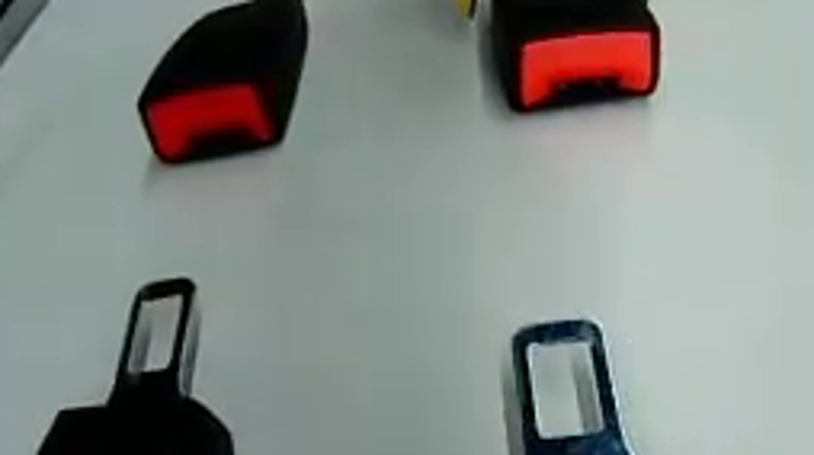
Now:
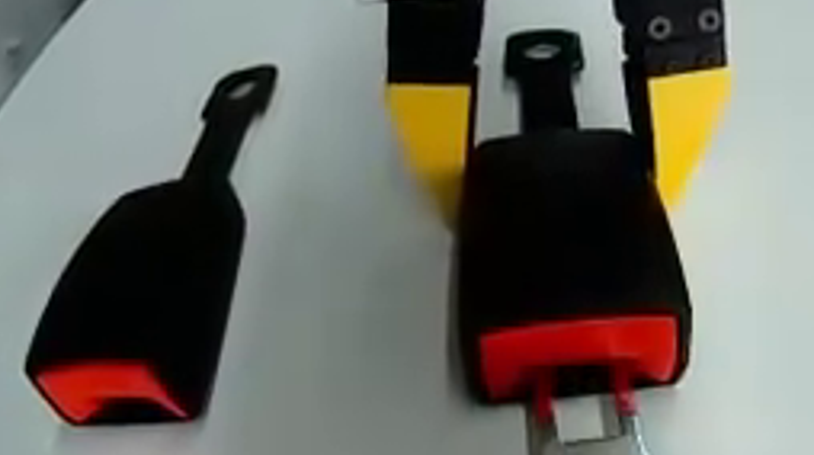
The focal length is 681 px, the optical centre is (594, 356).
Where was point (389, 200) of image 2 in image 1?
[413, 23]
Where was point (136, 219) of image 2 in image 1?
[223, 20]
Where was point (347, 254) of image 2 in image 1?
[391, 49]
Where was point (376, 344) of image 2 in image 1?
[417, 94]
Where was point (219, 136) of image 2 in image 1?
out of view
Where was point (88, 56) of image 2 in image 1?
out of view
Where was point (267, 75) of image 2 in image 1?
out of view
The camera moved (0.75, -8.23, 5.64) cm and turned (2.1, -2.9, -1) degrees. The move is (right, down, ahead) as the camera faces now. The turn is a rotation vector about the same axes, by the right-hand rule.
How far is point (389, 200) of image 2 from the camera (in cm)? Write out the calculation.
Same point in image 1: (413, 23)
Lens distortion: too large to triangulate
Depth by eye ~ 20.1 cm
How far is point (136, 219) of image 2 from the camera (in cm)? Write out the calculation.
Same point in image 1: (223, 20)
Lens distortion: too large to triangulate
Depth by eye ~ 16.1 cm
